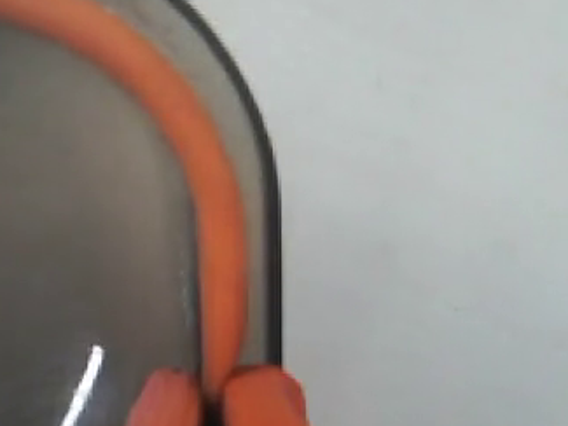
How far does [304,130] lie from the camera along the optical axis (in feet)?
0.728

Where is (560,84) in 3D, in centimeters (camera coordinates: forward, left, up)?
(23.8, -7.3, 3.4)

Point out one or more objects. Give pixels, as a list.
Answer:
- orange seal (91, 14)

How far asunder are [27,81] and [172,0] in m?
0.042

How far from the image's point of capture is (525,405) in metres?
0.240

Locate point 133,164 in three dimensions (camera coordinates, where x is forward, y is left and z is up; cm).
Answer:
(20.0, 3.5, 1.1)

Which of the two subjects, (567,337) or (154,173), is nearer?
(154,173)

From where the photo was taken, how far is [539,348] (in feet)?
0.787

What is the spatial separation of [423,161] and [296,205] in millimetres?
36

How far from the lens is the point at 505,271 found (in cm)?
23.7

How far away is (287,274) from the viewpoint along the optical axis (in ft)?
0.730

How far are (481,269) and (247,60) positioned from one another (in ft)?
0.274

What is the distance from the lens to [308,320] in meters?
0.224

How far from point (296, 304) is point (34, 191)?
0.073 metres

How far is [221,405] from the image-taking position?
0.104 metres

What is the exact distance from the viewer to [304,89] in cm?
22.1

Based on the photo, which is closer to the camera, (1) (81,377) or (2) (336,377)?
(1) (81,377)
